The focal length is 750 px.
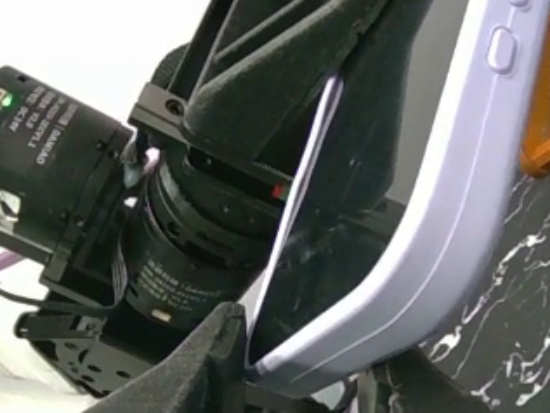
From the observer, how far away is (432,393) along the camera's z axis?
0.308 ft

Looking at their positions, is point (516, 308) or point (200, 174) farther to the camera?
point (516, 308)

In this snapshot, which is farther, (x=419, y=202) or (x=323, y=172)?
(x=323, y=172)

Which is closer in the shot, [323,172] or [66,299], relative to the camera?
[323,172]

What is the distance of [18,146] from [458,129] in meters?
0.20

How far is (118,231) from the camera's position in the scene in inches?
11.64

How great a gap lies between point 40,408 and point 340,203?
0.38m

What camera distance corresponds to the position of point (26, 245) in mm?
295

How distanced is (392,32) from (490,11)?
49 millimetres

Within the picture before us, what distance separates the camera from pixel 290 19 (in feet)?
0.63

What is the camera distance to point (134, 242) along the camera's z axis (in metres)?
0.29

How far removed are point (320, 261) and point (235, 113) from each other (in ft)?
0.20

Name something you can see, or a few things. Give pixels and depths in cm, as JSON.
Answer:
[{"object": "phone case", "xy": [472, 155], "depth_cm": 10.0}]

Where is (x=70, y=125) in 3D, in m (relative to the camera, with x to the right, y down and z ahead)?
(-0.072, -0.028, 0.276)

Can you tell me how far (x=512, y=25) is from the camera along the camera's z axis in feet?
0.34

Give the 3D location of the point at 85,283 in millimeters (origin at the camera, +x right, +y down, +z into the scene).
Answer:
(-74, 31, 305)

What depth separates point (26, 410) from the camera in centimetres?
46.0

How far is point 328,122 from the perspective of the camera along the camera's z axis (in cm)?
16.3
